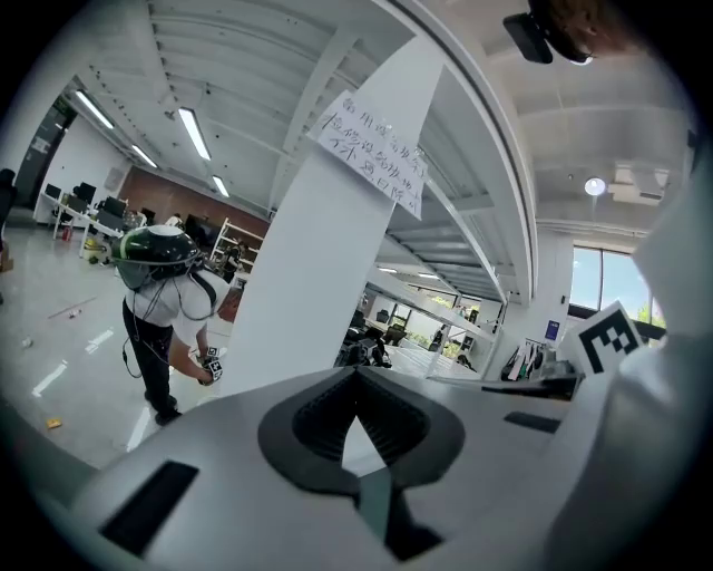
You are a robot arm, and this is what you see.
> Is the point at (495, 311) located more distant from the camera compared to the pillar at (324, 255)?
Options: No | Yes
Yes
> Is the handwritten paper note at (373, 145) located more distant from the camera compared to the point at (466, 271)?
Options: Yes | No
No
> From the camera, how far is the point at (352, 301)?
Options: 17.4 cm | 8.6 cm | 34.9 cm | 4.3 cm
34.9 cm
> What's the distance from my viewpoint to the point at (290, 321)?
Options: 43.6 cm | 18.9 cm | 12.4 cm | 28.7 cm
28.7 cm
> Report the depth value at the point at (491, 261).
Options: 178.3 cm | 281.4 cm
281.4 cm
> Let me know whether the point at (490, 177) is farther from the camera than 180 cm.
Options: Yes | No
No
